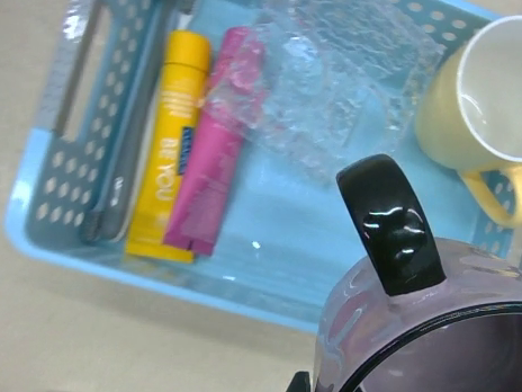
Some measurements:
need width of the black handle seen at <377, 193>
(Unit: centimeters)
1.5 cm
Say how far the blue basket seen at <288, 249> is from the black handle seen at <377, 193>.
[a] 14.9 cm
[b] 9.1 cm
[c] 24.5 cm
c
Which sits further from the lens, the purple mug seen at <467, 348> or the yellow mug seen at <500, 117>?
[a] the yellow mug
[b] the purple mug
a
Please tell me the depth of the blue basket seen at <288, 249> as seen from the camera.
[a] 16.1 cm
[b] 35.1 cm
b
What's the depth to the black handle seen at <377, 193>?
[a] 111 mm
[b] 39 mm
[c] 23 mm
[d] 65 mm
a
